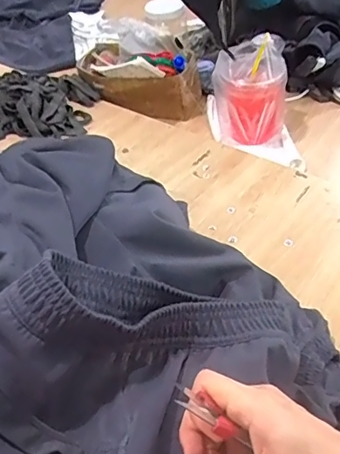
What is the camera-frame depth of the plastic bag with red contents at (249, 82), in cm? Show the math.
Edge pixels: (257, 35), (257, 145)
Actual span across the line of sight ~ 20.5 cm
Span in pixels = 145 - 35 = 110 px
Focal length ~ 490 px
Depth = focal length * actual span / span in pixels = 490 * 20.5 / 110 = 91.3 cm
